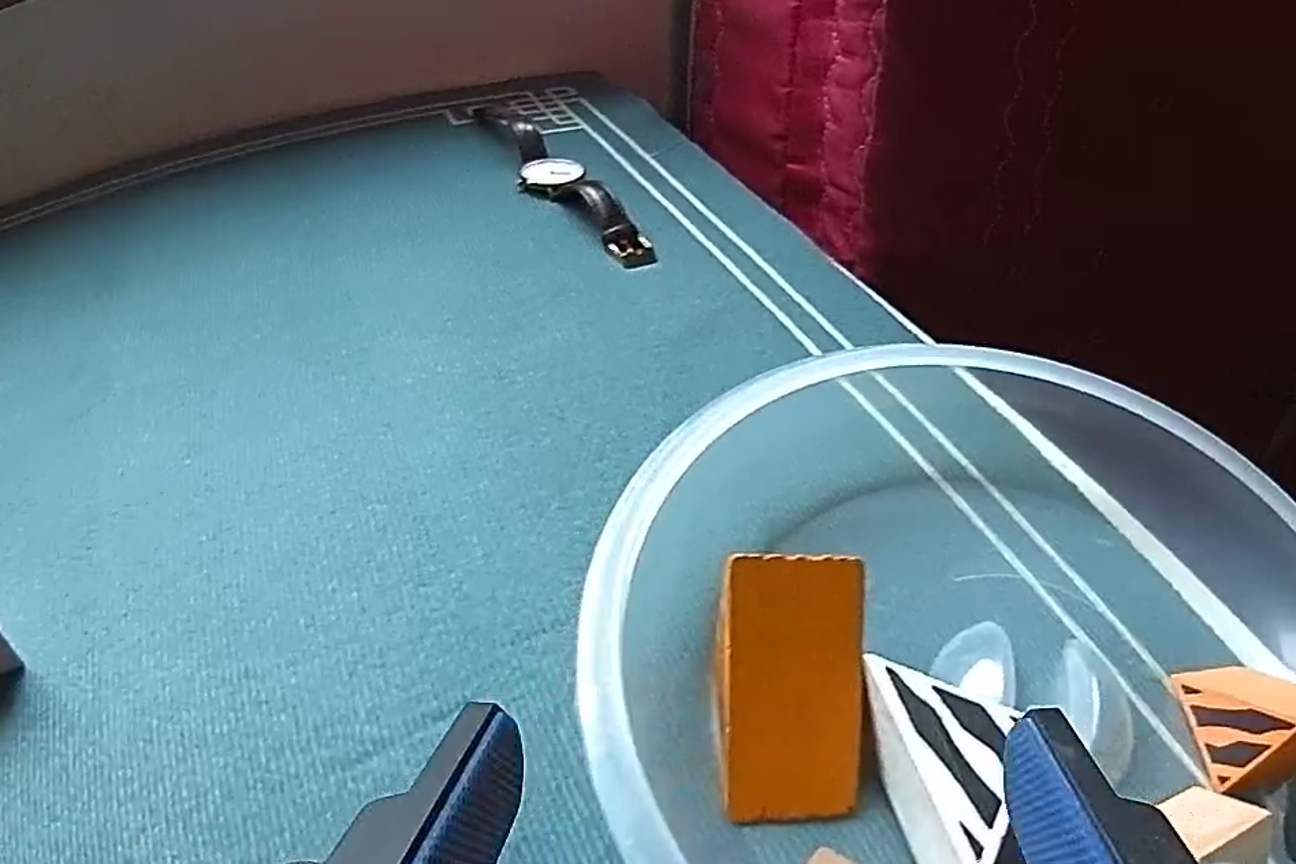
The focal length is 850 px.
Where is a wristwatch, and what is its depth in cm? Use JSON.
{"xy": [563, 183], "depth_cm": 36.6}
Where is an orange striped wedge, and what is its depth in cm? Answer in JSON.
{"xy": [1262, 717], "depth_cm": 18.3}
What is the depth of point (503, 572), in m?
0.218
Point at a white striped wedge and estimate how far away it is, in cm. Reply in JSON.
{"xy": [933, 743], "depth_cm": 16.4}
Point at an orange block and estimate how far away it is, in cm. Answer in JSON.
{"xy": [789, 684], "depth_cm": 17.6}
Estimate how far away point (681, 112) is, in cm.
46.5
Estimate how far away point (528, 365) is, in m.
0.279
